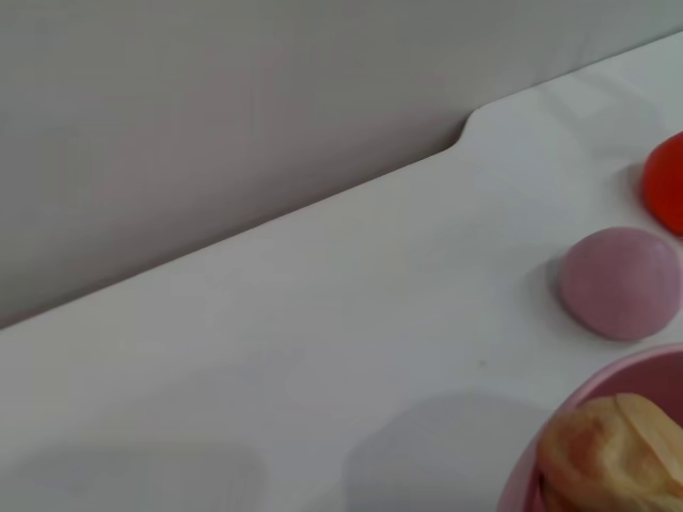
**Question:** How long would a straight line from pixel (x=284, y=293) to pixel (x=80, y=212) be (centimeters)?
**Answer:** 10.6 cm

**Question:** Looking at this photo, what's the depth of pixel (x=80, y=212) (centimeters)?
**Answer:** 30.9 cm

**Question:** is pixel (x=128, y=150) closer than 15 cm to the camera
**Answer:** no

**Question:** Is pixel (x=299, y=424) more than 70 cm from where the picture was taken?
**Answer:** no

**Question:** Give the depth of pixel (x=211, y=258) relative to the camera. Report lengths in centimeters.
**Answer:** 34.6 cm

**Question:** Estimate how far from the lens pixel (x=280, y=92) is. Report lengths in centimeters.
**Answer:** 33.6 cm

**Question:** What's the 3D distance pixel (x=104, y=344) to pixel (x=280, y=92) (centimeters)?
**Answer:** 15.2 cm

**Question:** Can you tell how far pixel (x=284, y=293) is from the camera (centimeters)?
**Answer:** 34.0 cm

